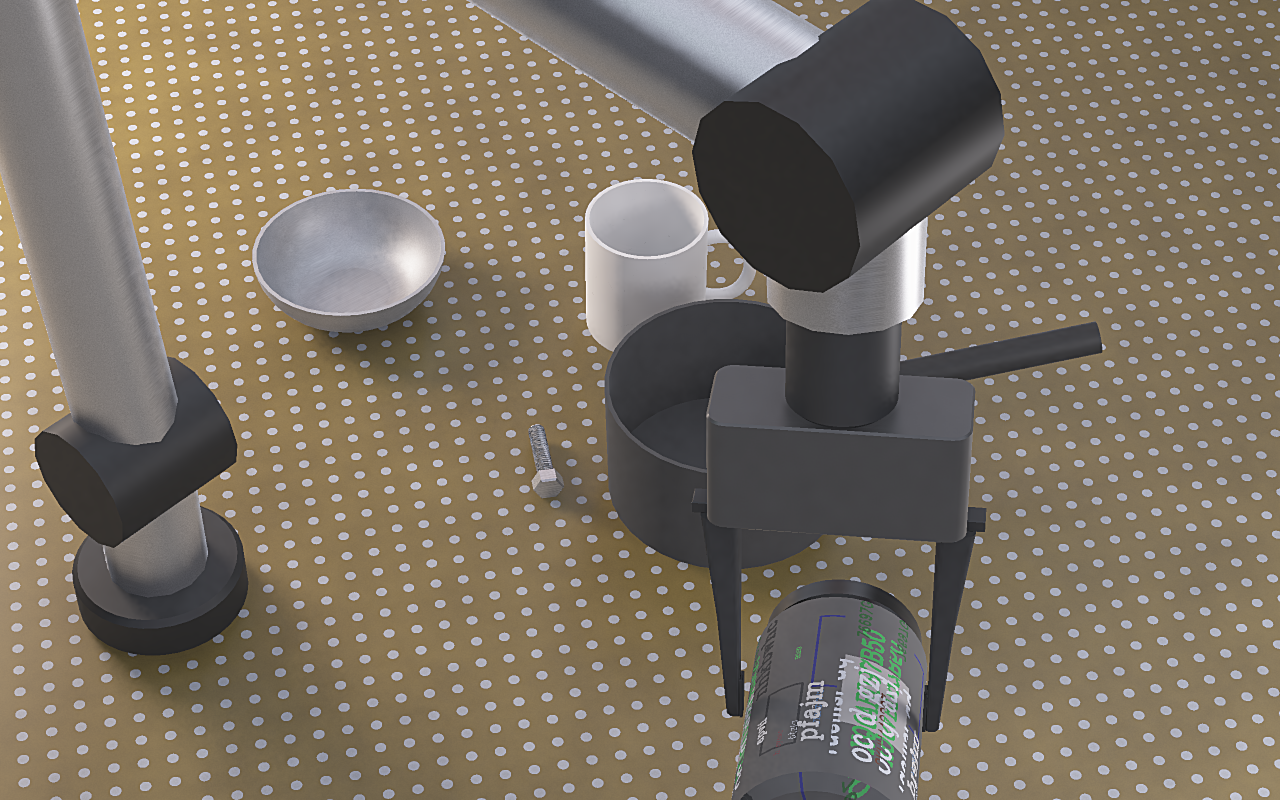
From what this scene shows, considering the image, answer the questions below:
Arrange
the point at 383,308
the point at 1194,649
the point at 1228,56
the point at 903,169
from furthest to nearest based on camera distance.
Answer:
the point at 1228,56
the point at 383,308
the point at 1194,649
the point at 903,169

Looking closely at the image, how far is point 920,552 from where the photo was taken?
170.6 centimetres

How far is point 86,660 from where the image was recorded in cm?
163.5

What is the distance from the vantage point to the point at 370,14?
214.2cm

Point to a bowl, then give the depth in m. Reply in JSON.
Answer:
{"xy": [349, 259], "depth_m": 1.910}

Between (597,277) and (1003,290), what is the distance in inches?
12.53

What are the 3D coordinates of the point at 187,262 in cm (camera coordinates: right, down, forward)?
(-34.5, -10.5, 191.4)

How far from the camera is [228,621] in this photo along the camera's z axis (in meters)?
1.65

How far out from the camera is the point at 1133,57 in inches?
82.87

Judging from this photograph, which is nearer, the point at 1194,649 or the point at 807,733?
the point at 807,733

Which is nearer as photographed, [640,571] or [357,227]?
[640,571]

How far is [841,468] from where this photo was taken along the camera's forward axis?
3.495ft

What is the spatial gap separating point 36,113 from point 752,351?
1.917 ft

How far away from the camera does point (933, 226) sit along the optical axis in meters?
1.95

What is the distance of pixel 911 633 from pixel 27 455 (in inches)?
31.39

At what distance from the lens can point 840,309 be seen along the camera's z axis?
1.01 meters

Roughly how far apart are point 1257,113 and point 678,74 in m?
1.16

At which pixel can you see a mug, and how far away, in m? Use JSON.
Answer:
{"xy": [647, 279], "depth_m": 1.786}

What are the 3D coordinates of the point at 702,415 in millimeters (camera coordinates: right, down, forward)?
(45, 11, 1793)
